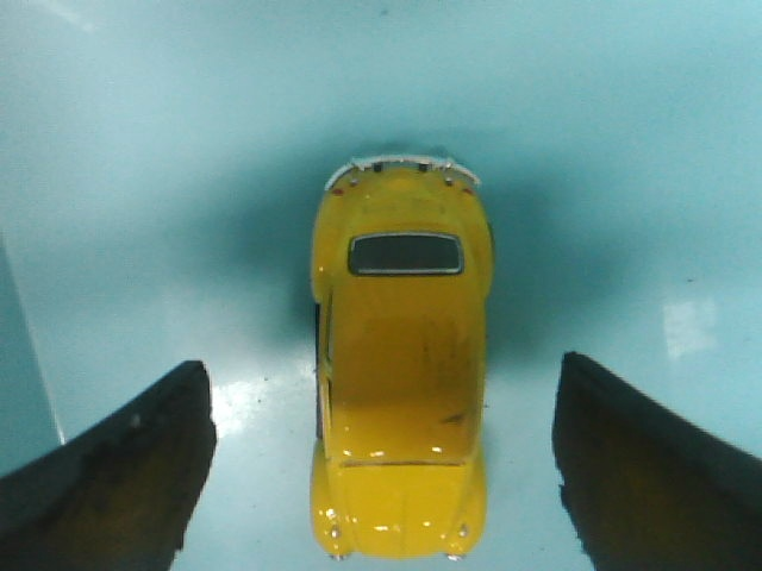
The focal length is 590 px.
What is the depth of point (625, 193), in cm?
15.9
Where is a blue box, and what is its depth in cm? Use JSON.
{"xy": [179, 144], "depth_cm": 15.4}
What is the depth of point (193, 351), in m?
0.16
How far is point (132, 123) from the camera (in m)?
0.15
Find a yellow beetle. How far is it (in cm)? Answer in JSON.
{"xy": [399, 370], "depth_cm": 12.2}
